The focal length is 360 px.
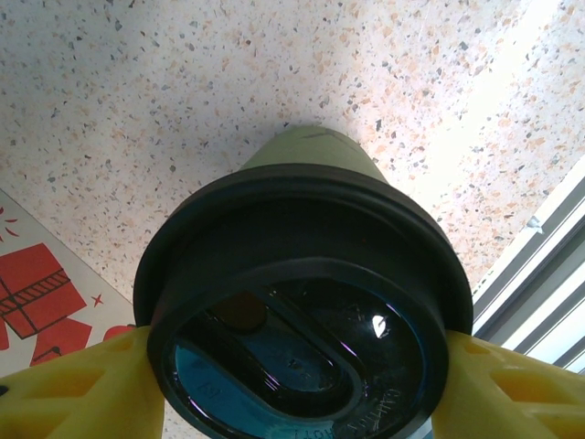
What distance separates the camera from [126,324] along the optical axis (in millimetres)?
231

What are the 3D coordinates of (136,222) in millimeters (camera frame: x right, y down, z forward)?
(-93, 2, 212)

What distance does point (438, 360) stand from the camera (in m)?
0.077

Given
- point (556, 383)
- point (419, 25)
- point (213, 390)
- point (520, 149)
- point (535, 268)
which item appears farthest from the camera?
point (535, 268)

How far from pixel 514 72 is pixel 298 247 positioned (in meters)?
0.149

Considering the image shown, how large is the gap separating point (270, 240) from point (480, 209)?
15.7 centimetres

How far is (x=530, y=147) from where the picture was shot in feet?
0.560

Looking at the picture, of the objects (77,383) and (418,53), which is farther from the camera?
(418,53)

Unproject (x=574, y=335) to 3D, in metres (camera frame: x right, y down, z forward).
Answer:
(0.177, 0.073, 0.221)

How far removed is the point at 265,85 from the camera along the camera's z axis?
0.169 m

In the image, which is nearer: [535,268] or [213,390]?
[213,390]

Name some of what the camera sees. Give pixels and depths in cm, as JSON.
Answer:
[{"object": "takeout coffee", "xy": [301, 303], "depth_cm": 7.7}]

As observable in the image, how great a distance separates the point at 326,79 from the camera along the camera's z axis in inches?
6.51

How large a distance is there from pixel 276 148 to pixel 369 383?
3.39 inches

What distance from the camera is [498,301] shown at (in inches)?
9.09

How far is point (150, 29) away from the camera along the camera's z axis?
6.38 inches

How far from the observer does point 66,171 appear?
200 mm

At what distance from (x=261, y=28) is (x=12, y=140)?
15.1cm
